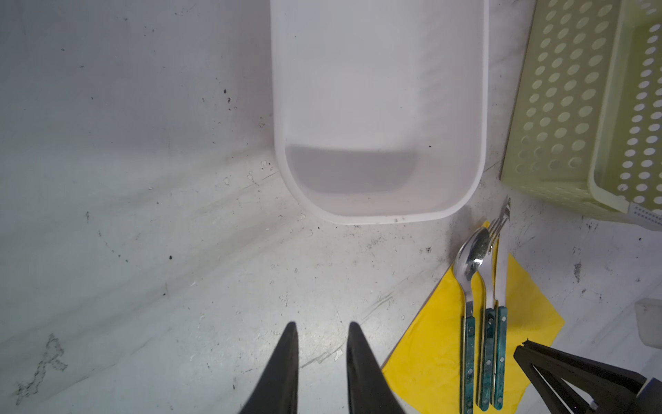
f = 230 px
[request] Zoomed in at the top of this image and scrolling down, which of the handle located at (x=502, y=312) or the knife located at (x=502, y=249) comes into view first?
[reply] the knife
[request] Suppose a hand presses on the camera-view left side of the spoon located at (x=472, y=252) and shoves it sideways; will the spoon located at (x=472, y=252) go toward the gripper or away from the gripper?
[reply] away from the gripper
